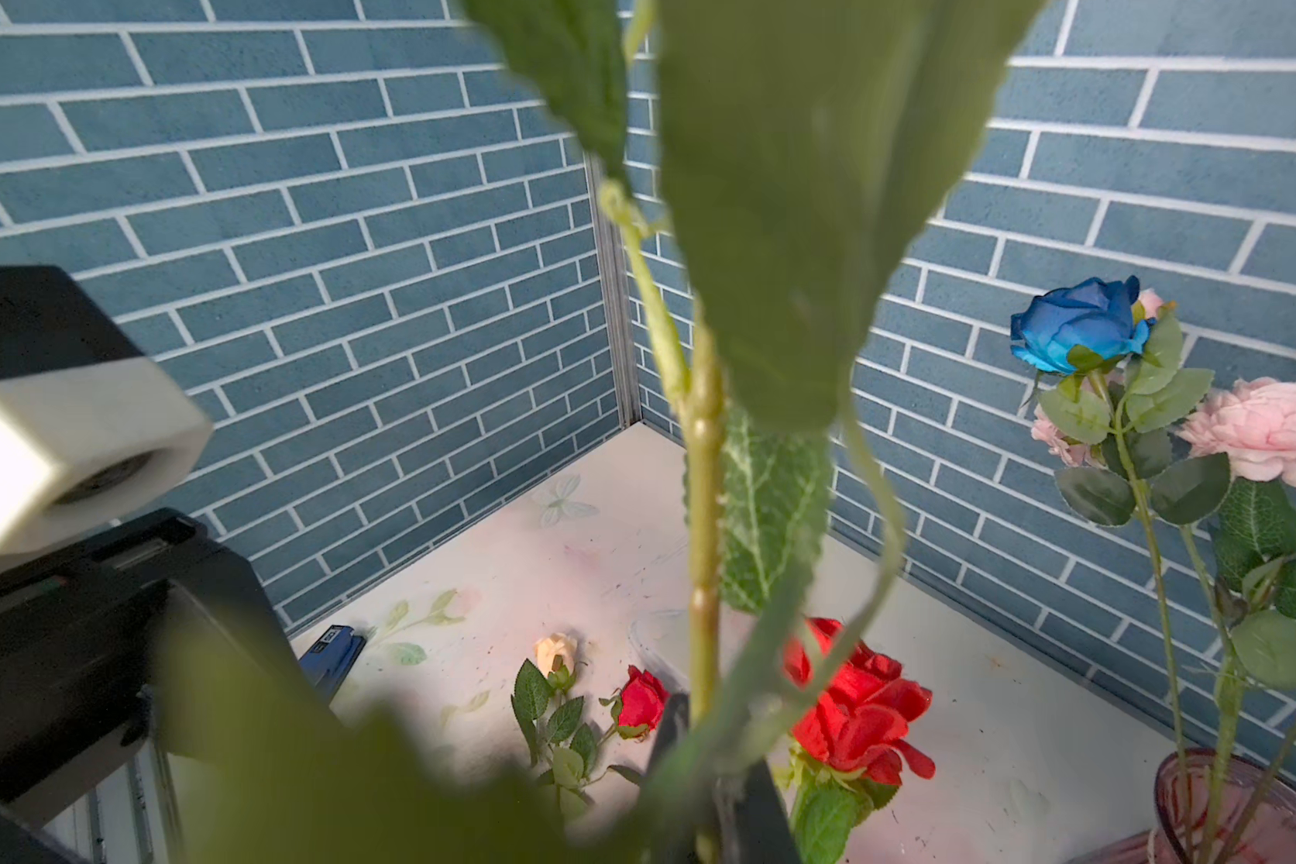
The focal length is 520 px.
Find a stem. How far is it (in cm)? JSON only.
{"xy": [1237, 830], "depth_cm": 31.5}
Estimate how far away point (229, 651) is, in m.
0.142
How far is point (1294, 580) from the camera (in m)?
0.279
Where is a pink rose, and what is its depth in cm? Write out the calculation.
Pixel: (1294, 432)
Endpoints: (1274, 478), (1295, 383)
Size in the image = sqrt((1295 - 1274)^2 + (478 - 383)^2) = 97 px
Real size: about 4.9 cm
Distance from the camera = focal length * real size / size in the image = 520 * 4.9 / 97 = 26.3 cm
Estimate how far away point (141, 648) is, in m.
0.141
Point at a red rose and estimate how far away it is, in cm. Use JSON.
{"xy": [850, 733], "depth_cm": 19.9}
